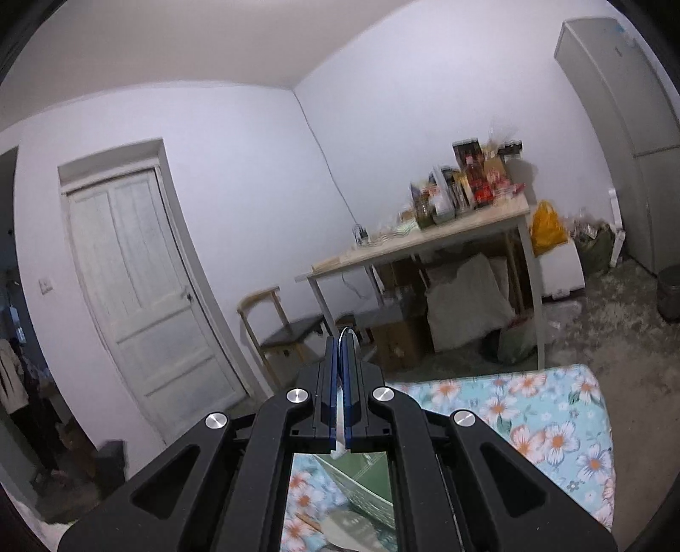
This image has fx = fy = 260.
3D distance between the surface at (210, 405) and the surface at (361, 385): 199.7 centimeters
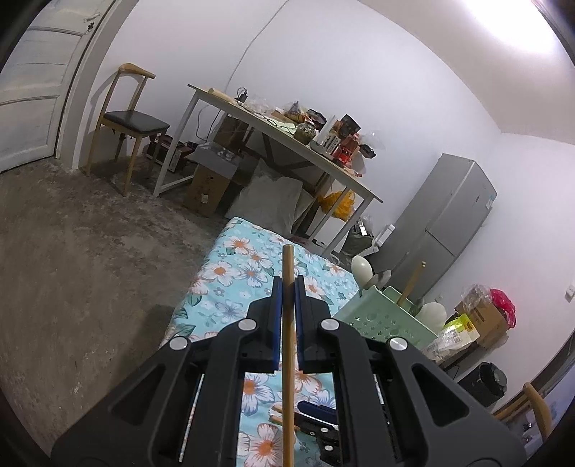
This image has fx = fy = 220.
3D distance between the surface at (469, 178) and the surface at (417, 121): 89.3 centimeters
